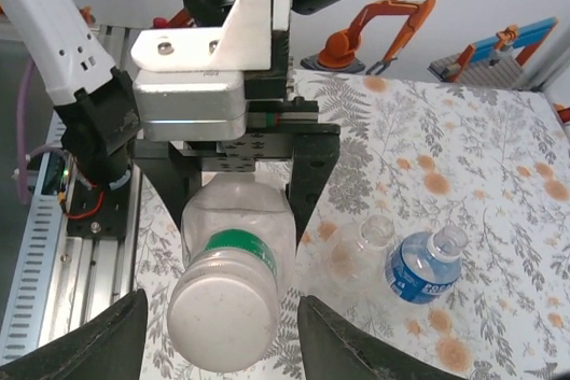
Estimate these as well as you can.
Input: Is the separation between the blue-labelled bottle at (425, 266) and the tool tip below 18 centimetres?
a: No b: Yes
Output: a
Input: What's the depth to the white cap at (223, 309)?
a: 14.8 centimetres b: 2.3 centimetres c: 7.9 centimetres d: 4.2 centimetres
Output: a
